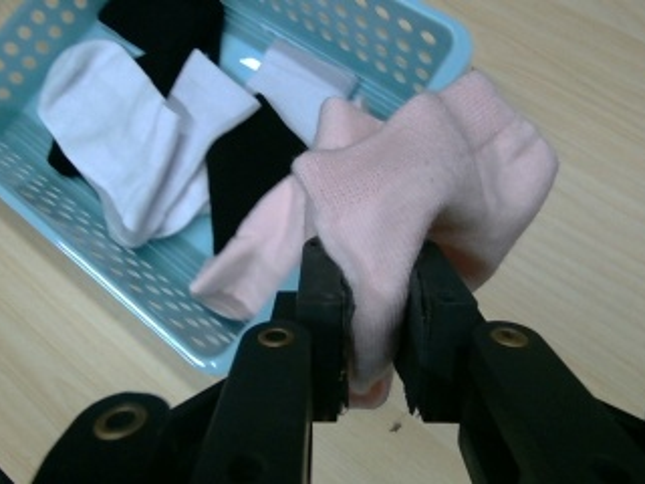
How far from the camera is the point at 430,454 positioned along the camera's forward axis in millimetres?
254

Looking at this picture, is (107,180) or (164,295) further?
(107,180)

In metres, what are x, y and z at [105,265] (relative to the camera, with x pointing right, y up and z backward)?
(-0.113, -0.012, -0.229)

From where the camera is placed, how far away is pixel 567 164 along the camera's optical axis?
0.908ft

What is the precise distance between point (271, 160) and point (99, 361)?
0.579 feet

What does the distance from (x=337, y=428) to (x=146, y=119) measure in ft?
0.77

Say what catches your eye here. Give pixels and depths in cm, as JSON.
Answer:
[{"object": "blue basket", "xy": [164, 293], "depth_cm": 25.1}, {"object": "pink sock", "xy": [416, 170], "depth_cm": 8.9}]

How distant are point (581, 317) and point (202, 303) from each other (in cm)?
22.4

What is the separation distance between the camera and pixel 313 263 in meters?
0.09

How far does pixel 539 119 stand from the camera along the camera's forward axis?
0.936 ft

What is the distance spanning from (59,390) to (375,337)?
11.40 inches

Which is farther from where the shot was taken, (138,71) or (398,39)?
(138,71)

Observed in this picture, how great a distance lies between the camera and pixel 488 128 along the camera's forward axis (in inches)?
3.87

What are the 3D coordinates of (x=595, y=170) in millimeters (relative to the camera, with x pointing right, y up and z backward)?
(173, 45, -273)

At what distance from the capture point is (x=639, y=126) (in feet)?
0.90

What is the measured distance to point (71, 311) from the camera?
0.997ft

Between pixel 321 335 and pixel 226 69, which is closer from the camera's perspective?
pixel 321 335

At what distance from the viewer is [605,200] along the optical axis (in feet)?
0.88
